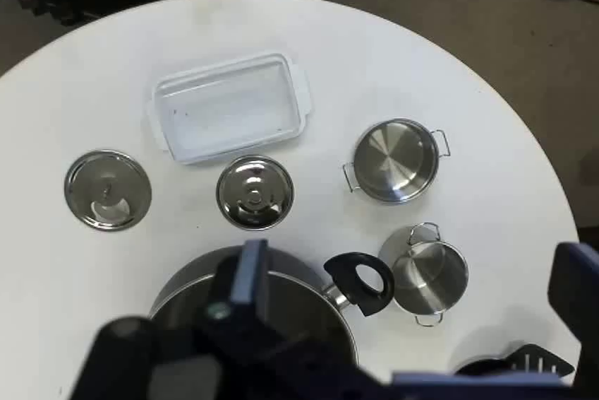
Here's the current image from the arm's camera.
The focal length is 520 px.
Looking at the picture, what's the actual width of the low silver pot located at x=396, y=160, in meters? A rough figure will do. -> 0.10 meters
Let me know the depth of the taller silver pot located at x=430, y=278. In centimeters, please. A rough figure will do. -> 62 centimeters
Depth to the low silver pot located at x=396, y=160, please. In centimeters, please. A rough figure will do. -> 60 centimeters
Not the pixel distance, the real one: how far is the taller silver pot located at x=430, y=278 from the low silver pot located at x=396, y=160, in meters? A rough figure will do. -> 0.15 meters
